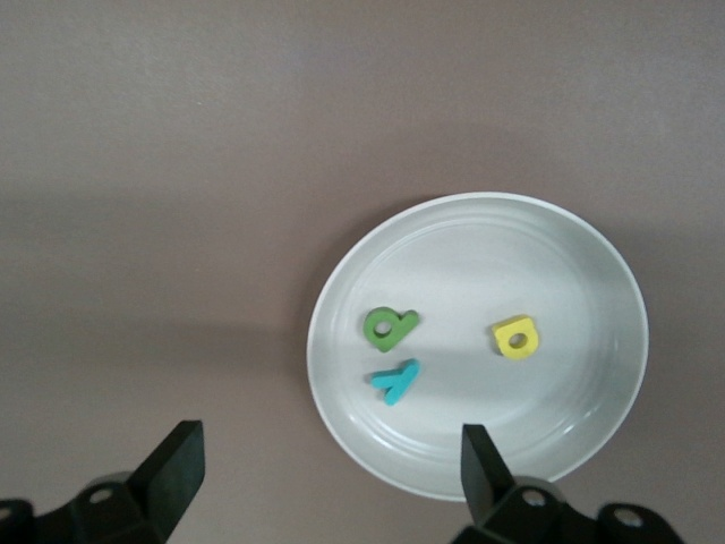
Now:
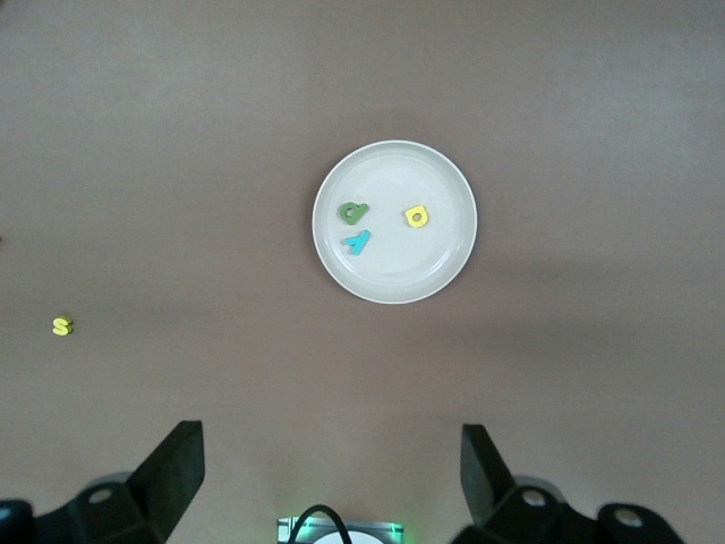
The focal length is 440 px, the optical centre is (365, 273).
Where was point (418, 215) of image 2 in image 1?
[520, 337]
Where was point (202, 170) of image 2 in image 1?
[96, 239]
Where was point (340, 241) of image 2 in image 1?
[362, 379]
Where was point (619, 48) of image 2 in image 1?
out of view
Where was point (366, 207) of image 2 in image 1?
[415, 318]
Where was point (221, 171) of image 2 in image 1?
[133, 242]
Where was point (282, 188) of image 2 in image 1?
[251, 277]
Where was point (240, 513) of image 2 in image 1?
out of view
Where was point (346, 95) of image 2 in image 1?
[381, 94]
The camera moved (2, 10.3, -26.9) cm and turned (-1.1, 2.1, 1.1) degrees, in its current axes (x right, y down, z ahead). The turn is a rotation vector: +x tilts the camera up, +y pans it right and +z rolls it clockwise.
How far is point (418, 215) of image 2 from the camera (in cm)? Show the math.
Match in image 1: (520, 337)
Lens distortion: small
With the camera's turn undone = (520, 337) rotated by (1.1, -2.1, -1.1) degrees = (503, 325)
Shift in y = 325 - 215 = 110 px
Pixels from centre = 325 - 273 = 52 px
Depth = (focal length × move down - pixels from centre × move ahead) / shift = (440 × 10.3 - 52 × (-26.9)) / 110 = (4532 - (-1398.8)) / 110 = 5930.8 / 110 = 53.9 cm
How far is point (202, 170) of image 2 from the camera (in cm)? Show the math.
Match in image 1: (96, 239)
Lens distortion: small
With the camera's turn undone = (96, 239) rotated by (1.1, -2.1, -1.1) degrees = (72, 235)
Shift in x = 72 - 202 = -130 px
Pixels from centre = 72 - 365 = -293 px
Depth = (focal length × move right - pixels from centre × move ahead) / shift = (440 × 2 - (-293) × (-26.9)) / (-130) = (880 - 7881.7) / (-130) = -7001.7 / (-130) = 53.9 cm
